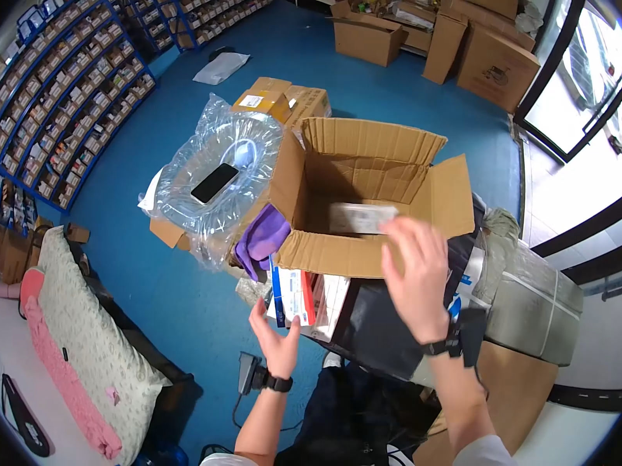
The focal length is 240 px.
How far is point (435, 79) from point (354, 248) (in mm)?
2246

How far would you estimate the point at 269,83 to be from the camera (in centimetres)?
121.4

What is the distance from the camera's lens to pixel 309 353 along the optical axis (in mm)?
1195

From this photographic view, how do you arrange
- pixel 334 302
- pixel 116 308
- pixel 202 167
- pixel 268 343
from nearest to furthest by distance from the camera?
pixel 268 343 < pixel 334 302 < pixel 202 167 < pixel 116 308

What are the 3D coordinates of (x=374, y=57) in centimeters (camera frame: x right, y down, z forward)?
(60.4, -165.0, 175.9)

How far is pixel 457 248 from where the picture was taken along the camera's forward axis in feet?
1.888

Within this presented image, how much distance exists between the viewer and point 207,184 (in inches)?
25.63

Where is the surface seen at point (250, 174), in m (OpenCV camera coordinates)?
(-0.151, -0.144, 0.572)

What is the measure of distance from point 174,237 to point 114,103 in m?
2.287

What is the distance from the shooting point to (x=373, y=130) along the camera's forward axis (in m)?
0.394

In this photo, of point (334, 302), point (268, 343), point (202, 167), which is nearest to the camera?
point (268, 343)

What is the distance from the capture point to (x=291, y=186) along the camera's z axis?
1.351 feet

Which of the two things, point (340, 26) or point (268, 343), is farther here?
point (340, 26)

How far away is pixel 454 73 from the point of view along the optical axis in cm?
159.0

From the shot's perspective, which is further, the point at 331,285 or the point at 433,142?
the point at 331,285

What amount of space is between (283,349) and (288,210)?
23.6cm

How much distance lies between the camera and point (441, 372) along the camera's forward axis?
242 millimetres

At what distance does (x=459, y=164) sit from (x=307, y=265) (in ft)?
1.067

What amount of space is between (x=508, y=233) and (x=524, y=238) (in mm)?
1143

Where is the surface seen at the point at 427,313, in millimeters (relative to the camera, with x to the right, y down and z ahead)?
(129, 92, 235)

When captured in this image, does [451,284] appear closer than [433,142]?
No

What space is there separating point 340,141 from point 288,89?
982 mm

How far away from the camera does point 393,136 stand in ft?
1.297
